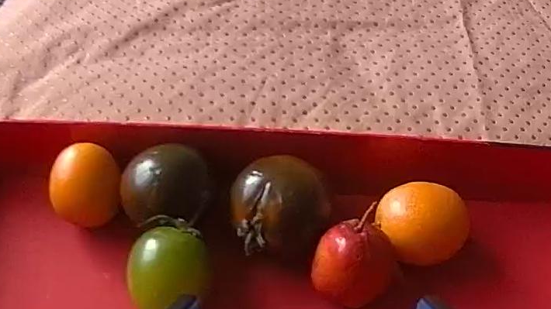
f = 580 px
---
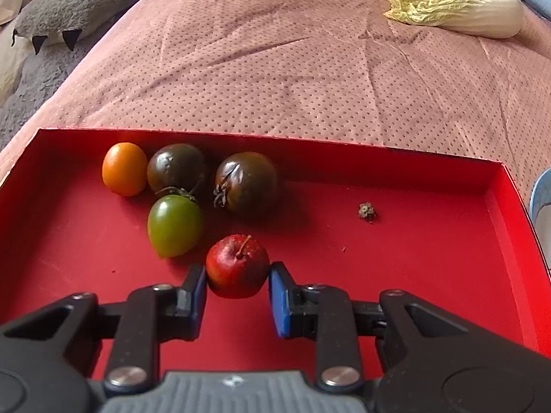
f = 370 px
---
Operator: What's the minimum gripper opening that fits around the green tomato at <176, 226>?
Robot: roughly 3.0 cm
